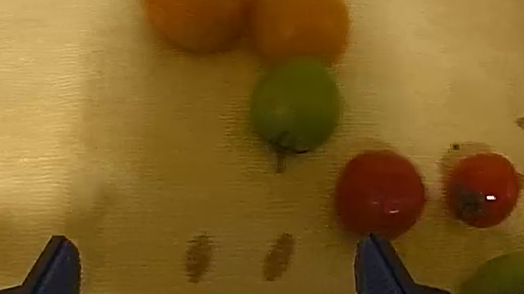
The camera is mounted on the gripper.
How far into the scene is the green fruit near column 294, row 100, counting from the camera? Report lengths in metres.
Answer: about 0.151m
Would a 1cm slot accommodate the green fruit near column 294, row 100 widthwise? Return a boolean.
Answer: false
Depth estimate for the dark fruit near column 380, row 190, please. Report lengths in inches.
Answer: about 5.6in
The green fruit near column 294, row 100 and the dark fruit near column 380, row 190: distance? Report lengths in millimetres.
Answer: about 37mm
